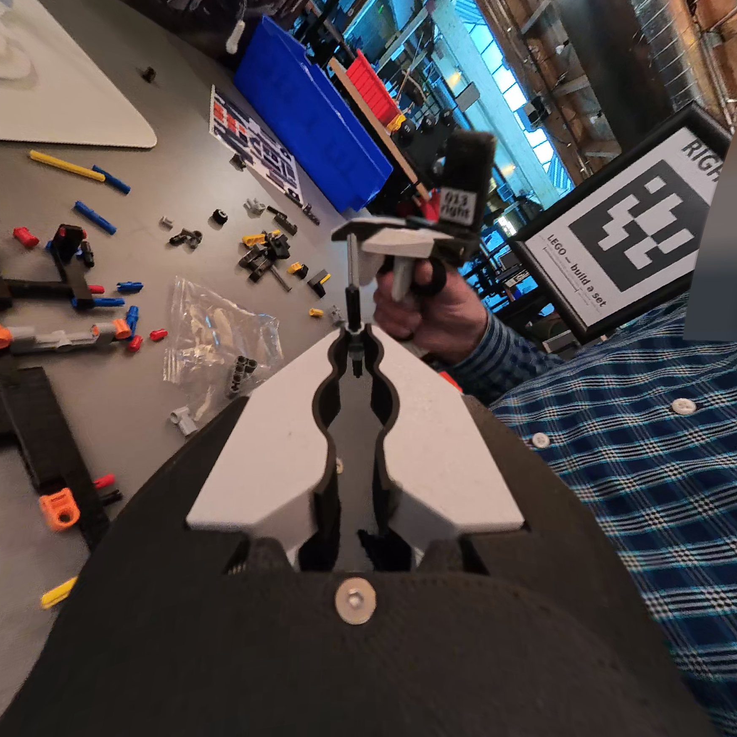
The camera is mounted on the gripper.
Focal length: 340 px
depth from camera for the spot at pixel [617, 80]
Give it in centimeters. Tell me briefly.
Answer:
The camera sees the spot at pixel [617, 80] at a depth of 326.1 cm.
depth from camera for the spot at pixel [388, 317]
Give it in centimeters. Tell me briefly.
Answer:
The camera sees the spot at pixel [388, 317] at a depth of 34.6 cm.
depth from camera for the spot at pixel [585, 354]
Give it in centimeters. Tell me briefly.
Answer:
The camera sees the spot at pixel [585, 354] at a depth of 33.6 cm.
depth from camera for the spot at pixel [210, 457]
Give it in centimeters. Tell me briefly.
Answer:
The camera sees the spot at pixel [210, 457] at a depth of 7.5 cm.
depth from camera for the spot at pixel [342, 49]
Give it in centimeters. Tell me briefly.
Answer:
The camera sees the spot at pixel [342, 49] at a depth of 406.5 cm.
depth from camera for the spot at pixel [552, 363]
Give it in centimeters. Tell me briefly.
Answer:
The camera sees the spot at pixel [552, 363] at a depth of 42.4 cm.
